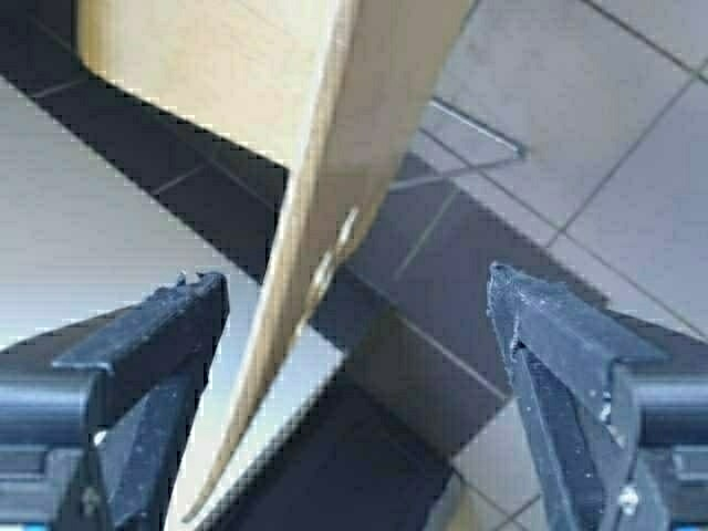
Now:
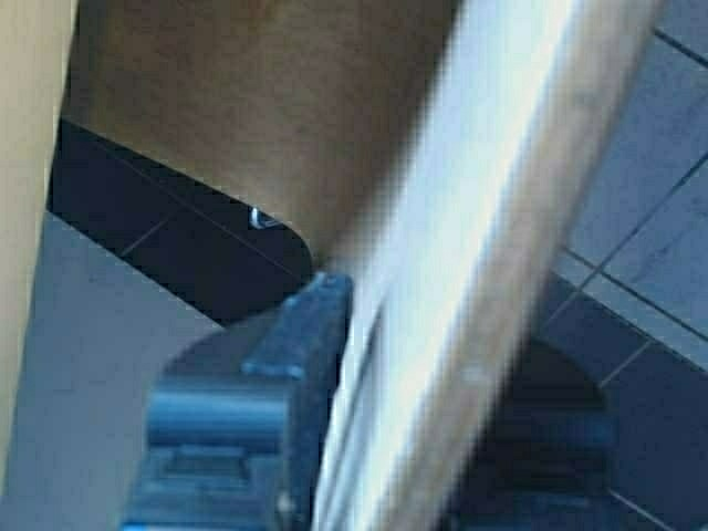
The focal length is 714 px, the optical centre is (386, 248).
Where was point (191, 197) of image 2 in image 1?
[269, 187]
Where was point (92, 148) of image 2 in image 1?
[190, 144]
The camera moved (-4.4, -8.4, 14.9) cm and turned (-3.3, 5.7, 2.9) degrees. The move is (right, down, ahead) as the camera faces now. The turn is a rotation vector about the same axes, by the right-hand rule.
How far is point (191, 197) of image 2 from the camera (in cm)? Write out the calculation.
In image 1: (269, 187)
Lens distortion: small
Without the rotation = (269, 187) rotated by (3.3, -5.7, -2.9) degrees = (189, 152)
Disparity in y = 152 − 197 = -45 px
Pixels from centre = 152 − 248 = -96 px
Depth = (focal length × move down − pixels from centre × move ahead) ÷ disparity = (714 × (-8.4) − (-96) × 14.9) ÷ (-45) = (-5997.6 − (-1430.4)) ÷ (-45) = -4567.2 ÷ (-45) = 101.5 cm
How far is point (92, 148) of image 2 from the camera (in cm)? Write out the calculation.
In image 1: (190, 144)
Lens distortion: small
Without the rotation = (190, 144) rotated by (3.3, -5.7, -2.9) degrees = (102, 110)
Disparity in y = 110 − 148 = -38 px
Pixels from centre = 110 − 248 = -138 px
Depth = (focal length × move down − pixels from centre × move ahead) ÷ disparity = (714 × (-8.4) − (-138) × 14.9) ÷ (-38) = (-5997.6 − (-2056.2)) ÷ (-38) = -3941.4 ÷ (-38) = 103.7 cm
